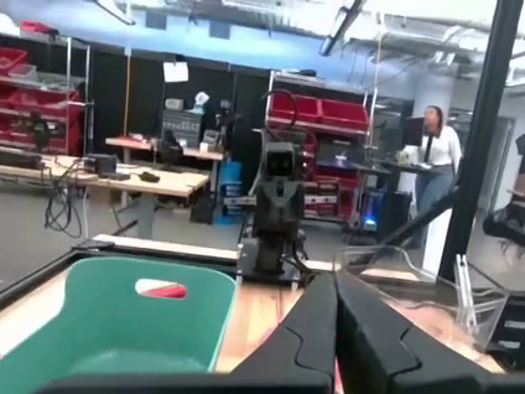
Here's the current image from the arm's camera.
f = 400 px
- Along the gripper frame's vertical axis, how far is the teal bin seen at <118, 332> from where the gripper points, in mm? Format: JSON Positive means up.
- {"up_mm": -225}
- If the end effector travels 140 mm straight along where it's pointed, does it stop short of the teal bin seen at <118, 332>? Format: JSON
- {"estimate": true}
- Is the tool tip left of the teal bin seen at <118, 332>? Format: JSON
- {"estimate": false}
